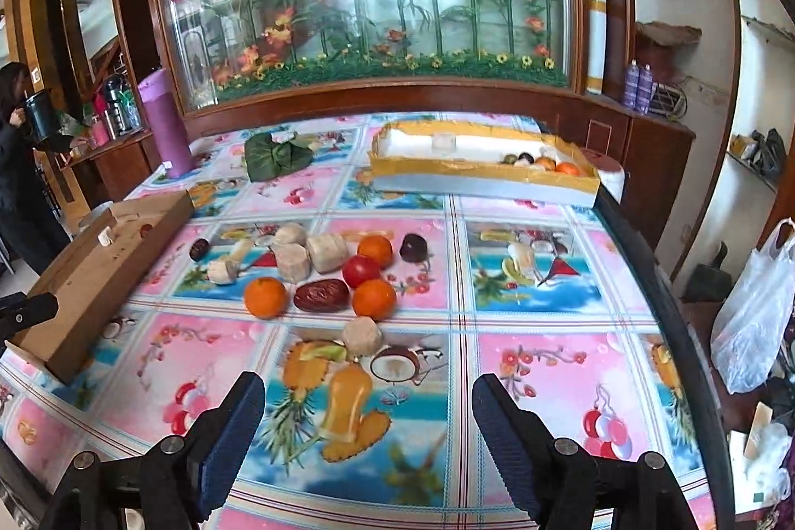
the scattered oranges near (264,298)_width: 4 centimeters
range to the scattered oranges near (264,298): 26 centimeters
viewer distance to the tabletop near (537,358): 22 centimeters
